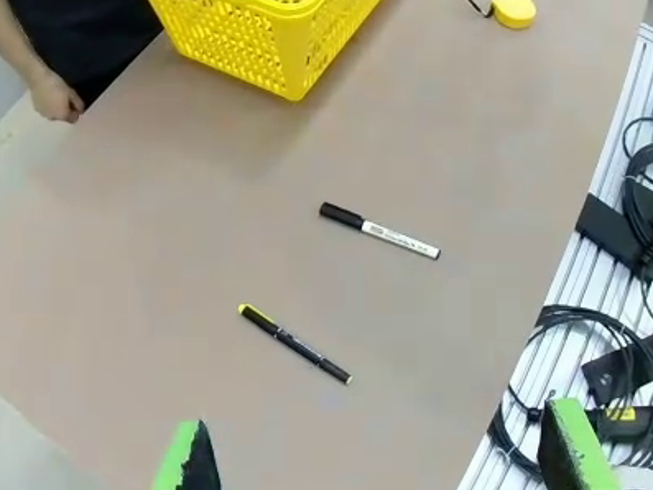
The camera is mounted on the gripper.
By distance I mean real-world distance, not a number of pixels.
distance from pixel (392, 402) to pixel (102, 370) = 29.4 cm
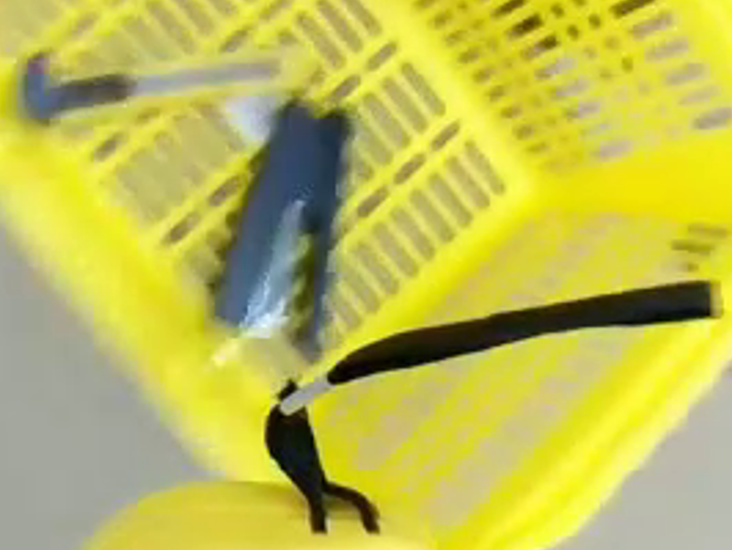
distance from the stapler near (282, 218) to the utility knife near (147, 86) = 9.1 cm
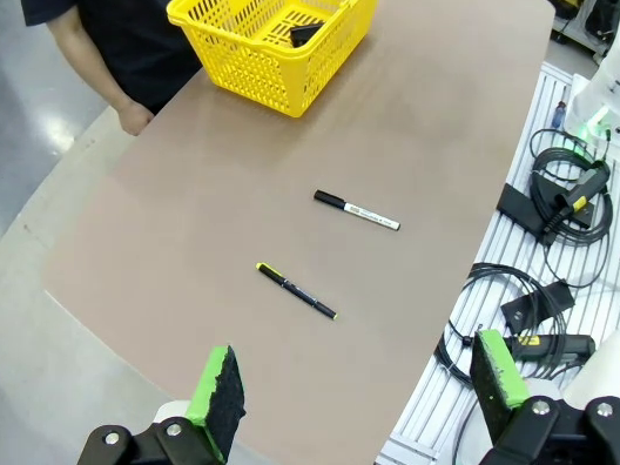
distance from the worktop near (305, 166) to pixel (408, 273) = 23.3 cm
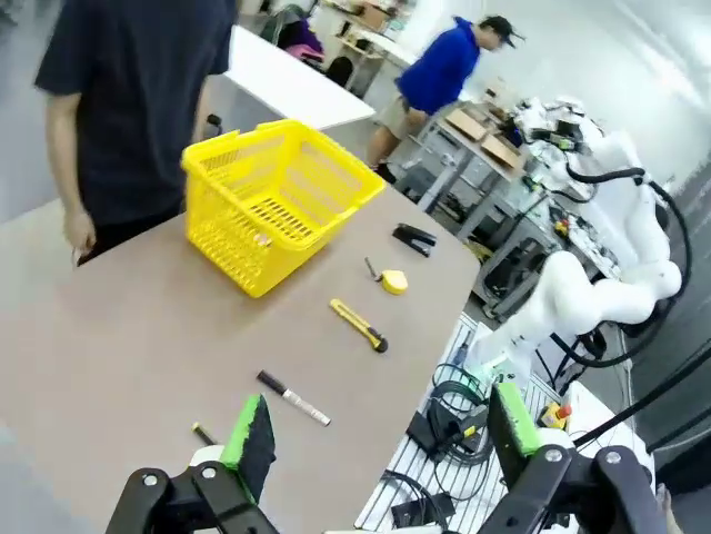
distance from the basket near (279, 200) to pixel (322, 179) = 12.3 cm
